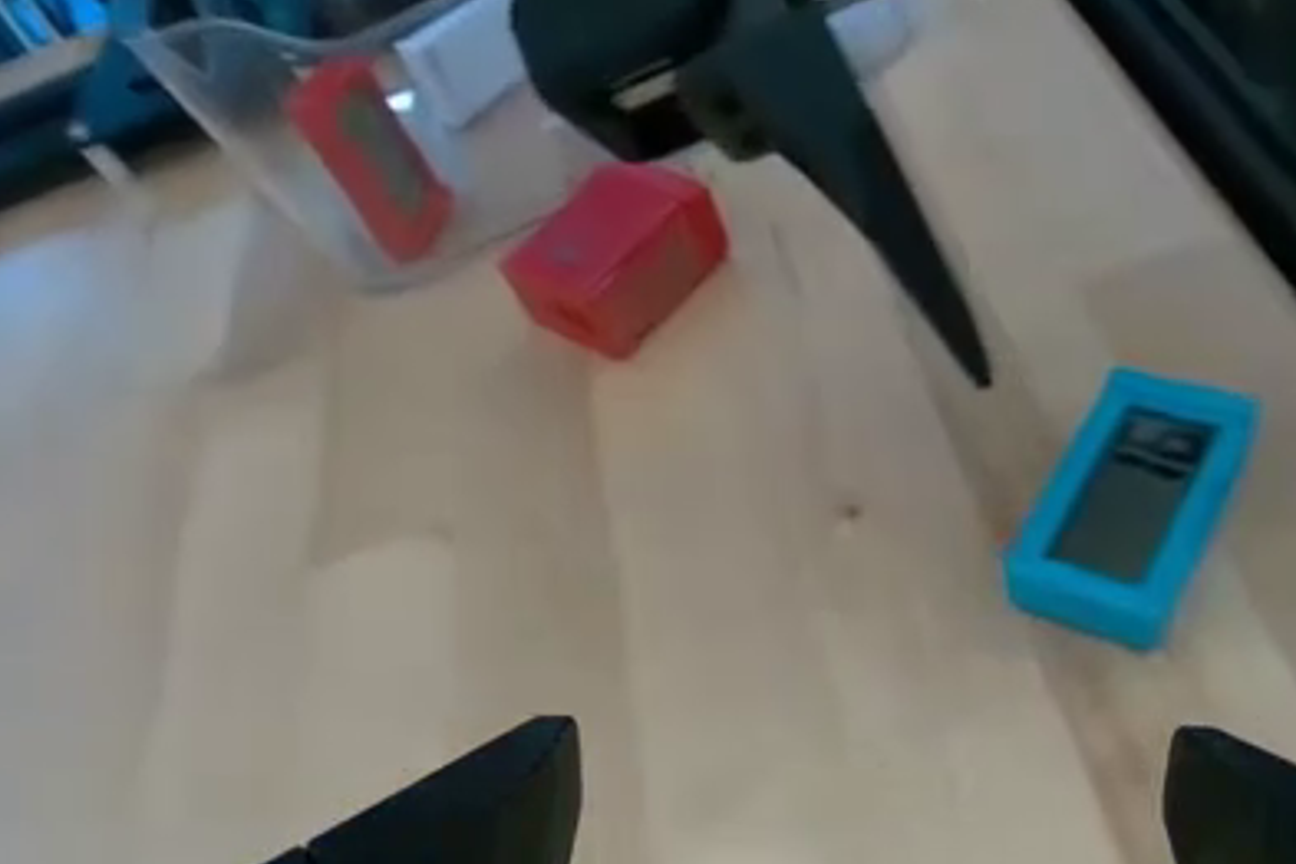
**Question:** Quick check: the red plug block at x=631, y=245 wider than 0.03 meters?
A. Yes B. No
**Answer:** A

**Question:** Depth to the red plug block at x=631, y=245, please.
A. 0.318 meters B. 0.647 meters C. 1.315 meters
**Answer:** A

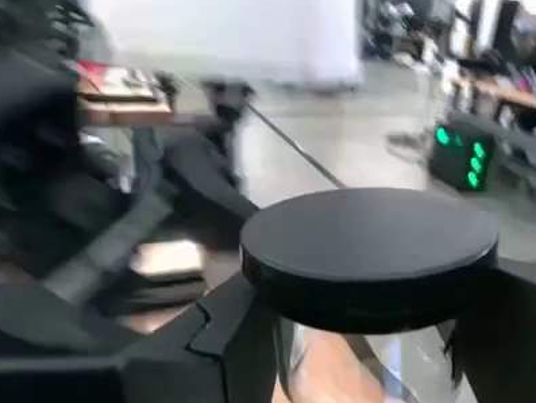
**Question:** Quick check: the black top cap wider than 0.067 meters?
A. No B. Yes
**Answer:** A

**Question:** Depth to the black top cap, please.
A. 0.076 meters B. 0.148 meters C. 0.288 meters
**Answer:** A

